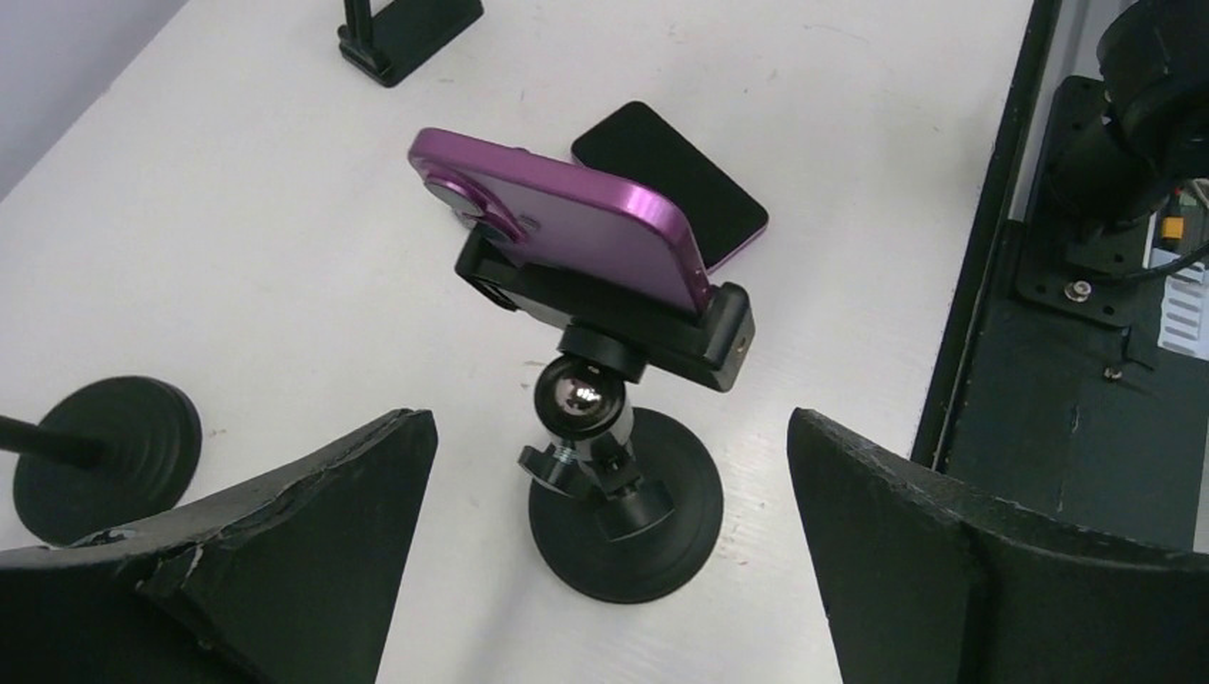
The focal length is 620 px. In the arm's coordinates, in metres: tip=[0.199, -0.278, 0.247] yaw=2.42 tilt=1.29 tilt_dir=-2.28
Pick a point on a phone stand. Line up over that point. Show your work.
Phone stand: pixel (628, 485)
Going straight down, the gripper lands at: (625, 491)
Offset right in the image ≈ 0.001 m
Offset up in the image ≈ 0.002 m
Image right, in the arm's axes = (cos(yaw), sin(yaw)) = (cos(2.42), sin(2.42)) = (-0.751, 0.661)
Image up, in the arm's axes = (-sin(yaw), cos(yaw)) = (-0.661, -0.751)
Move = offset right × image right + offset up × image up = 0.001 × (-0.751, 0.661) + 0.002 × (-0.661, -0.751) = (-0.002, -0.001) m
New position = tip + move = (0.199, -0.278) + (-0.002, -0.001) = (0.197, -0.279) m
Distance to move = √((-0.002)² + (-0.001)²) = 0.002 m
Lined up to begin with (within 0.02 m)? 0.002 < 0.02, so yes
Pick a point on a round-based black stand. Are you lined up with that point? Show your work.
Round-based black stand: pixel (628, 570)
Going straight down, the gripper lands at: (625, 491)
Offset right in the image ≈ -0.007 m
Offset up in the image ≈ -0.018 m
Image right, in the arm's axes = (cos(yaw), sin(yaw)) = (cos(2.42), sin(2.42)) = (-0.751, 0.661)
Image up, in the arm's axes = (-sin(yaw), cos(yaw)) = (-0.661, -0.751)
Move = offset right × image right + offset up × image up = -0.007 × (-0.751, 0.661) + (-0.018) × (-0.661, -0.751) = (0.017, 0.009) m
New position = tip + move = (0.199, -0.278) + (0.017, 0.009) = (0.216, -0.269) m
Distance to move = √(0.017² + 0.009²) = 0.019 m
Lined up (within 0.02 m)? 0.019 < 0.02, so yes
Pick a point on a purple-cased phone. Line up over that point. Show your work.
Purple-cased phone: pixel (572, 220)
Going straight down, the gripper lands at: (625, 491)
Offset right in the image ≈ -0.005 m
Offset up in the image ≈ 0.038 m
Image right, in the arm's axes = (cos(yaw), sin(yaw)) = (cos(2.42), sin(2.42)) = (-0.751, 0.661)
Image up, in the arm's axes = (-sin(yaw), cos(yaw)) = (-0.661, -0.751)
Move = offset right × image right + offset up × image up = -0.005 × (-0.751, 0.661) + 0.038 × (-0.661, -0.751) = (-0.021, -0.032) m
New position = tip + move = (0.199, -0.278) + (-0.021, -0.032) = (0.178, -0.310) m
Distance to move = √((-0.021)² + (-0.032)²) = 0.038 m
Lined up to begin with (within 0.02 m)? 0.038 ≥ 0.02, so no
